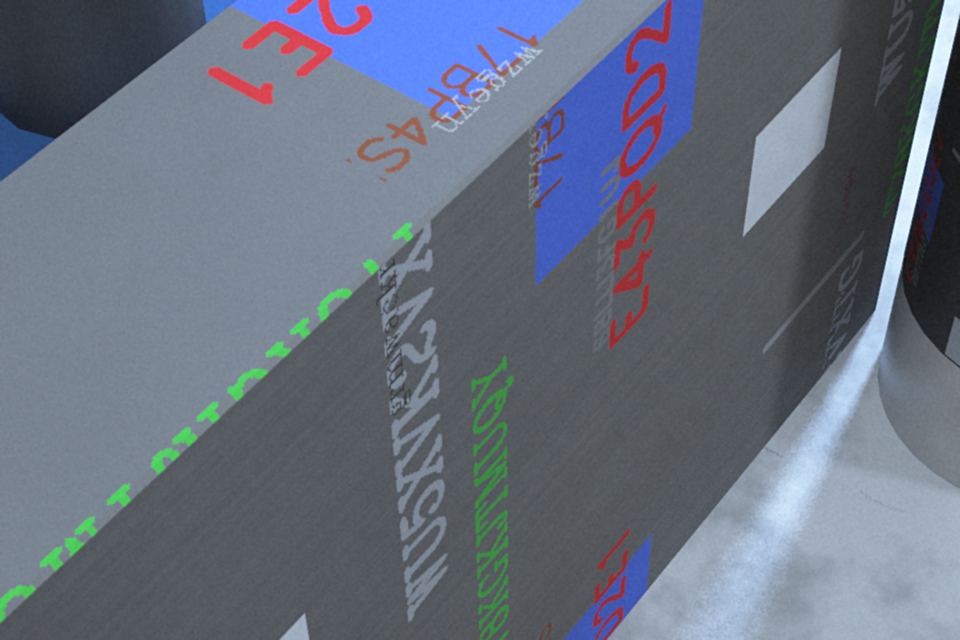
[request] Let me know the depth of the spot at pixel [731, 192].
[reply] 350 millimetres
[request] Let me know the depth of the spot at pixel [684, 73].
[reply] 304 millimetres
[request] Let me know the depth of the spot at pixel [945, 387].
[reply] 431 millimetres
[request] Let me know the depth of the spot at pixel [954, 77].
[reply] 388 millimetres
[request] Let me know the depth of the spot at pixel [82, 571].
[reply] 222 millimetres
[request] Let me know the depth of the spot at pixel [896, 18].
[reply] 385 millimetres
